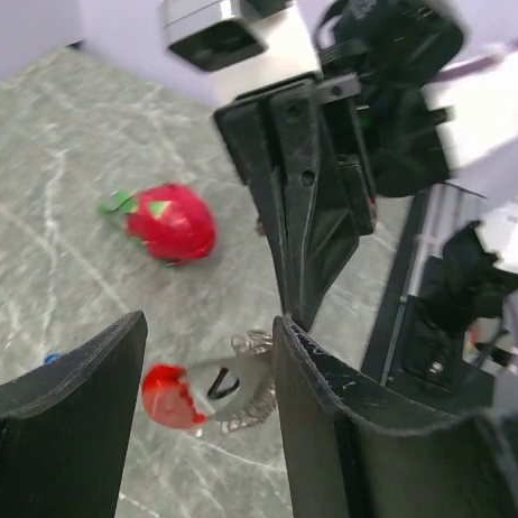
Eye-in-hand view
Along the tool axis, the red toy dragon fruit sits beyond the tool tip by 28.3 cm.
The lateral shift required before the jaws line up with the red toy dragon fruit is 6.5 cm left.
